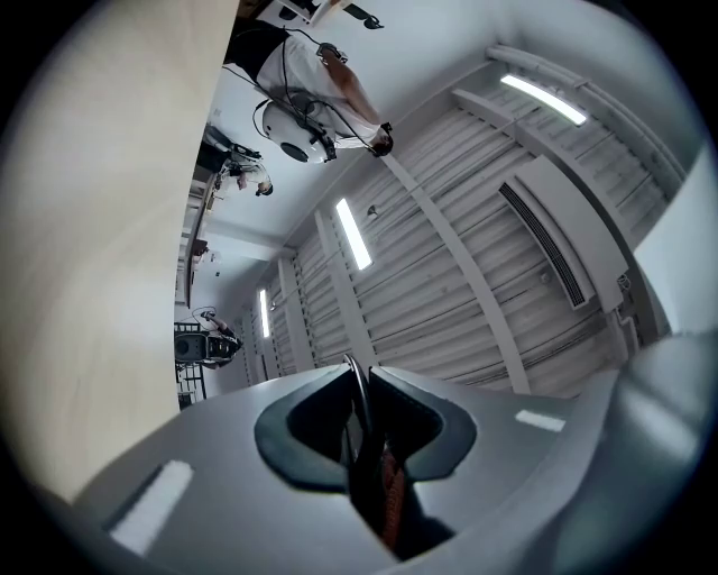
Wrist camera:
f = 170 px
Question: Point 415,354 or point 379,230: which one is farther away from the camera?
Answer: point 379,230

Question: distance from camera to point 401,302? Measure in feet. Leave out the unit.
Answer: 7.7

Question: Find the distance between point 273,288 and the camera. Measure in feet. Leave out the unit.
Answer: 16.1

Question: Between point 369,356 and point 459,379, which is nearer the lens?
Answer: point 459,379

